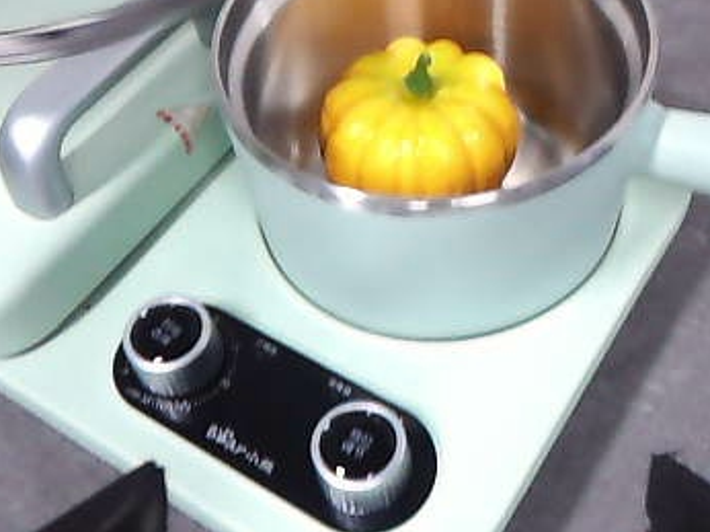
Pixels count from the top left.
- Does the steamer at (440, 261) appear on the left or right relative to the tool tip?
= right
- Teleop check — nudging the hand 5 in forward, would it still be short of the steamer at (440, 261)? Yes or no?
= yes
- Estimate how much forward motion is left before the fingertips draw level with the pumpkin at (419, 118). Use inches. A rough figure will do. Number only.
= 10
